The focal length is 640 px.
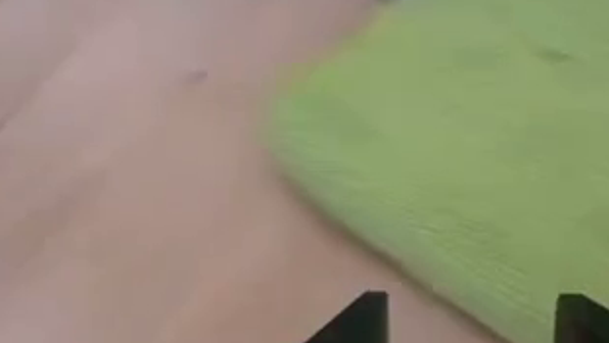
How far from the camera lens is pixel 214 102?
213 millimetres

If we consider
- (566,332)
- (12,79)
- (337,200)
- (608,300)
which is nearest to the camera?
(566,332)

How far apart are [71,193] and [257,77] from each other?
0.068 metres

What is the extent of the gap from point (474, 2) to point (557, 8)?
0.027m

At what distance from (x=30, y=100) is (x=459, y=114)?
5.66 inches

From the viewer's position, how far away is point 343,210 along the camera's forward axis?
0.182m

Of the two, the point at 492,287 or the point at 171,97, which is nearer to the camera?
the point at 492,287

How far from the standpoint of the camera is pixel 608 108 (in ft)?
0.580

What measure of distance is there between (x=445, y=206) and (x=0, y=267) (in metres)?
0.132

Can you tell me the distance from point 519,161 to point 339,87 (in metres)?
0.062

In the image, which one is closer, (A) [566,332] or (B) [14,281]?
(A) [566,332]

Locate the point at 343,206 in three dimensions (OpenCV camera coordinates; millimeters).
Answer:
(12, 10, 183)

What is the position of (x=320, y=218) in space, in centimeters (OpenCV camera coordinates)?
(0.5, 1.4, 18.3)

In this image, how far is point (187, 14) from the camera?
236 millimetres

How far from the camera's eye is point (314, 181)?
18.9cm

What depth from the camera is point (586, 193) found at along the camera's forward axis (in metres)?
0.166

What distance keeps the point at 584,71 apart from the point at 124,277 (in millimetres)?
148

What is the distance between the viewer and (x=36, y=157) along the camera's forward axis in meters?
0.219

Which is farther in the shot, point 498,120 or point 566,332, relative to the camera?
point 498,120

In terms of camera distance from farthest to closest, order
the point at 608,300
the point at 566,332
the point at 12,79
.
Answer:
the point at 12,79 > the point at 608,300 > the point at 566,332

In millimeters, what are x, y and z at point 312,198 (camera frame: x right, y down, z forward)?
(3, 8, 187)

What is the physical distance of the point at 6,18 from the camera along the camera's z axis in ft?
0.841

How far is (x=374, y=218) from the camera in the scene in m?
0.178
